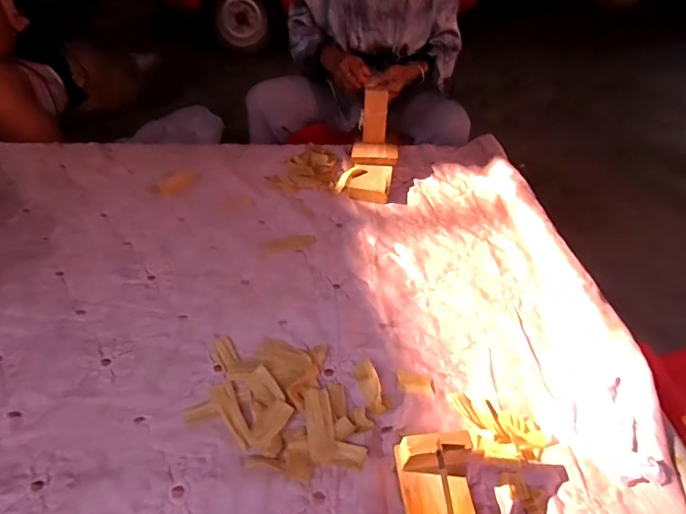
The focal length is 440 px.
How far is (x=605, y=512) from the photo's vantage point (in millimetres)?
410

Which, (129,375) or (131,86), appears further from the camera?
(131,86)

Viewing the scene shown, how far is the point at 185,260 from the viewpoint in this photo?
660 mm

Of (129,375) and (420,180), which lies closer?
(129,375)

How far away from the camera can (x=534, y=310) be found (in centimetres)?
60.5

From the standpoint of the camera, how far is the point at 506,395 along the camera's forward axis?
1.667 ft

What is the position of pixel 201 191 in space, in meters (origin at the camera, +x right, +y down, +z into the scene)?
(-0.253, -0.118, 0.784)

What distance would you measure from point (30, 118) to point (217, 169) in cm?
55.2

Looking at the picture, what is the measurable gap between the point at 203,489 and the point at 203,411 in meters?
0.085

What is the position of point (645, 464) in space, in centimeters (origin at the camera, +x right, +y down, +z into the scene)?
(28.8, 19.8, 41.8)

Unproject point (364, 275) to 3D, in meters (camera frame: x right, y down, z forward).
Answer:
(0.031, 0.028, 0.642)

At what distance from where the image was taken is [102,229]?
2.302 ft

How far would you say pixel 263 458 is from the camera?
1.434ft

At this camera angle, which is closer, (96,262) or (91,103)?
(96,262)

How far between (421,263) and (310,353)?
235 mm

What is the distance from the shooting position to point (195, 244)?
687 millimetres

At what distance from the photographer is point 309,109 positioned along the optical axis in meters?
1.164

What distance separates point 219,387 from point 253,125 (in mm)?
784

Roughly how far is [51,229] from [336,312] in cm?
48.6

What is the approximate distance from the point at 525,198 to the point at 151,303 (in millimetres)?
626

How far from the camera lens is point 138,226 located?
71.3 centimetres

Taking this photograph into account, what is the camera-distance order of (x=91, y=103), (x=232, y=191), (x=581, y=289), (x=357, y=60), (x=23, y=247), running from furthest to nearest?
(x=91, y=103) > (x=357, y=60) > (x=232, y=191) > (x=23, y=247) > (x=581, y=289)

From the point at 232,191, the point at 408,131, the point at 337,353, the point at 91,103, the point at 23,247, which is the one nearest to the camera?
the point at 337,353
